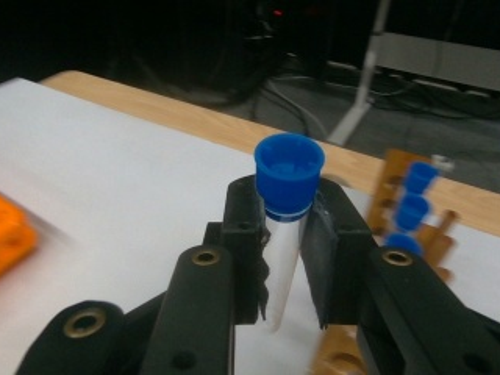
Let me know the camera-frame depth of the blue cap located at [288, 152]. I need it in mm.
About 76 millimetres.
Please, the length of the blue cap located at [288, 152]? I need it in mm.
I'd guess 19 millimetres.
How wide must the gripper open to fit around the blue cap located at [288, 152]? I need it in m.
Just about 0.013 metres.
